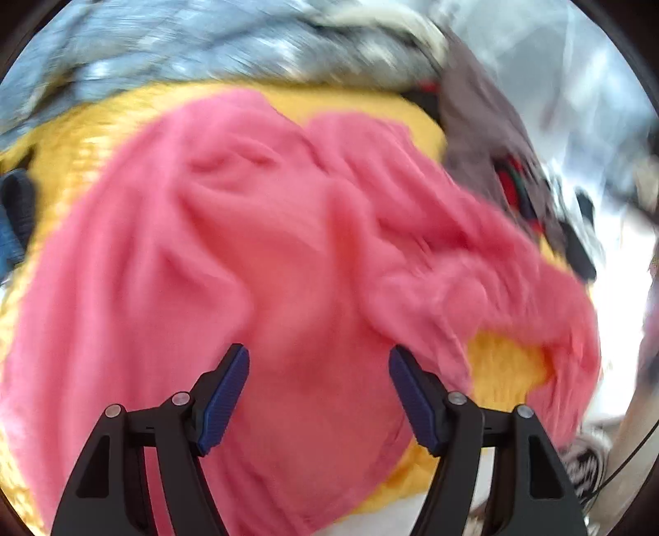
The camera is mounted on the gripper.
Q1. Quick one: the surface at [199, 390] nearer the lens than the brown garment at [478, 124]?
A1. yes

Q2. camera to the surface at [443, 445] distance pls
Use centimeters. Number only.
A2. 5.8

Q3. Looking at this photo, what's the depth of the surface at [508, 181]? Use centimeters. Number only.
A3. 34.0

Q4. How far away from the viewer does the surface at [418, 139] sit? Use centimeters. Number only.
A4. 37.1

